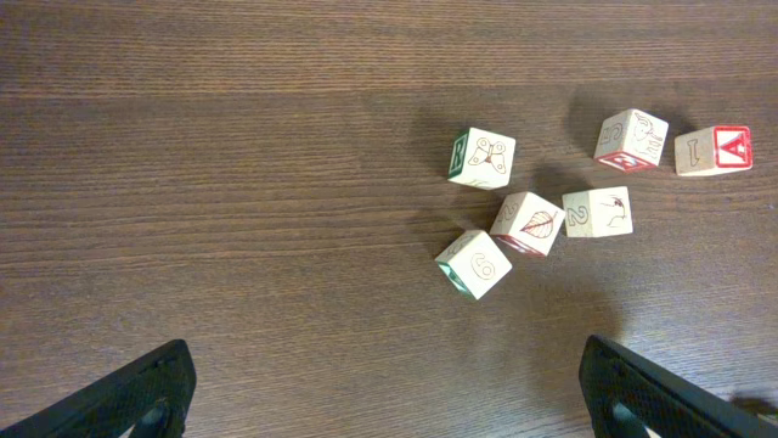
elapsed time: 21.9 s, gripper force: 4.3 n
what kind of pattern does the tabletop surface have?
it has a dark brown wood grain pattern with streaks running across it.
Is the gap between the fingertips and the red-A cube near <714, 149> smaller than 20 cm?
no
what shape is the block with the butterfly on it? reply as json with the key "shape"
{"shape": "cube"}
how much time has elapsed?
the elapsed time is 21.9 s.
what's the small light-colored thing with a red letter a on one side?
a toy letter block
